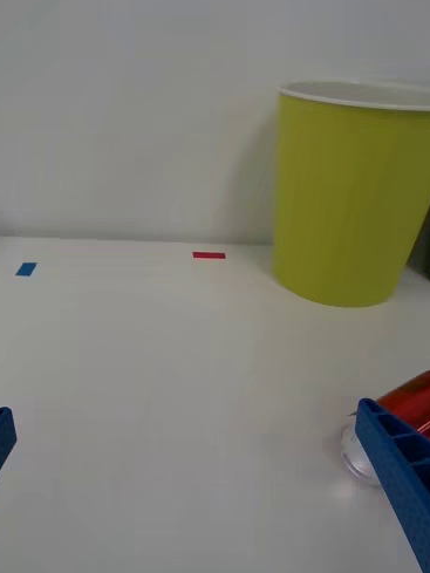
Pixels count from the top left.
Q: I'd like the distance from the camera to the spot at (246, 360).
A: 0.457 metres
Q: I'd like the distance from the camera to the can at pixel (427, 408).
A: 0.349 metres
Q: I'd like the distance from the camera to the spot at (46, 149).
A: 0.618 metres
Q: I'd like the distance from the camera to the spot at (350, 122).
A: 0.439 metres
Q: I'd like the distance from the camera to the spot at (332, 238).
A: 0.511 metres
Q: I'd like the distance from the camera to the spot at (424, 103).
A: 0.554 metres
